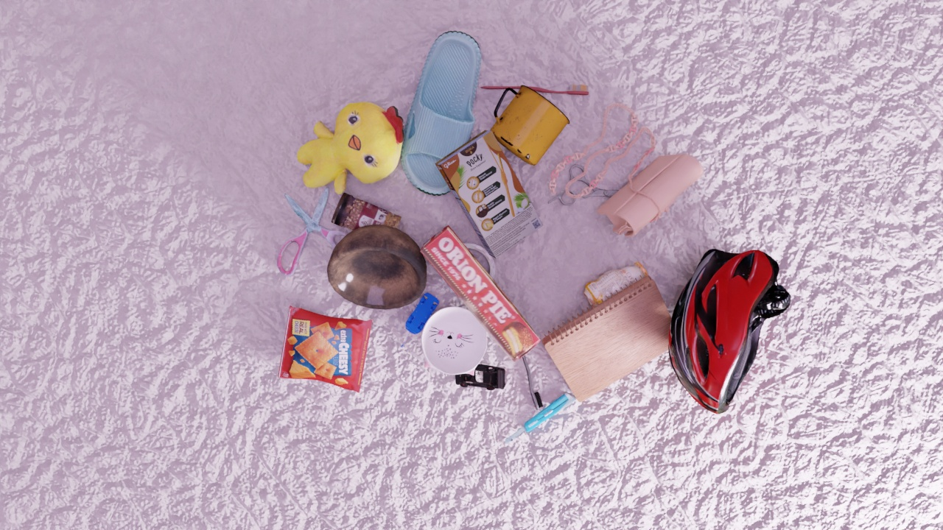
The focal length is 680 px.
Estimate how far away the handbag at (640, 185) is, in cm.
110.1
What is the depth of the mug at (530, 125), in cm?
110.6
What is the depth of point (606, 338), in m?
1.144
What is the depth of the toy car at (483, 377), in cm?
118.0
